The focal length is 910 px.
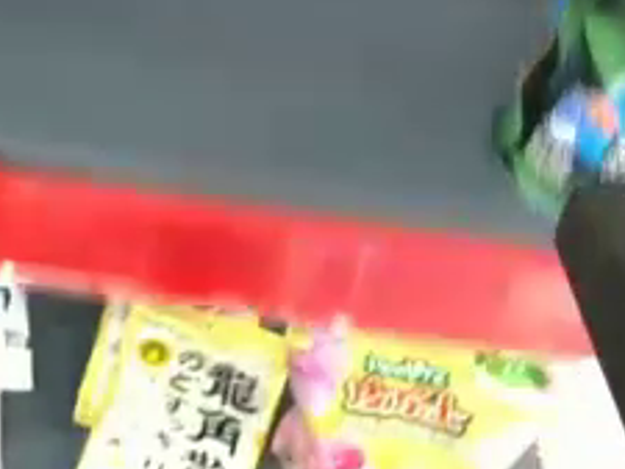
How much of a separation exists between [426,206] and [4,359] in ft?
1.457

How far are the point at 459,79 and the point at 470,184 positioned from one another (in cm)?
5.5

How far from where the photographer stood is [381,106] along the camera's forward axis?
34.1cm

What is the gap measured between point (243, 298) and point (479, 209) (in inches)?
3.27

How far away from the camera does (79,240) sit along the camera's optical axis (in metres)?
0.295

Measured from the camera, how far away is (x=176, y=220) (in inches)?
11.62

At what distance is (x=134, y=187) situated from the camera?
0.293m

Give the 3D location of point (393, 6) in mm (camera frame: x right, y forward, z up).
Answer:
(31, 381, 92)

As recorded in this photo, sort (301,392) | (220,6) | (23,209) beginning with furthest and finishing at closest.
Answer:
(301,392) → (220,6) → (23,209)

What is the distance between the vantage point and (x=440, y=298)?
1.043 feet

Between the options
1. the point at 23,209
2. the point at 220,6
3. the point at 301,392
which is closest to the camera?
the point at 23,209

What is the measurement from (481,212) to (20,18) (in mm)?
184

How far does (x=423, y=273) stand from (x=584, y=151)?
6.1 centimetres

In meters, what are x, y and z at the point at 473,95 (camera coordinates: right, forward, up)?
(0.057, 0.353, 0.051)

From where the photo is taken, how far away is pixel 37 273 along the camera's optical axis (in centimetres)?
30.0

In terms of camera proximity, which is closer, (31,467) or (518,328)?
(518,328)

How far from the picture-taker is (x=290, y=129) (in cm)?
32.4

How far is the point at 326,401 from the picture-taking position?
61.1cm

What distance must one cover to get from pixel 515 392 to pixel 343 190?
1.036 feet

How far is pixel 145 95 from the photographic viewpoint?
0.321m

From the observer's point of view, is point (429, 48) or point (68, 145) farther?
point (429, 48)

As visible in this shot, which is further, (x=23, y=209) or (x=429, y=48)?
(x=429, y=48)

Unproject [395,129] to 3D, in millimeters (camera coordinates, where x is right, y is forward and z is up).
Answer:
(28, 335, 37)
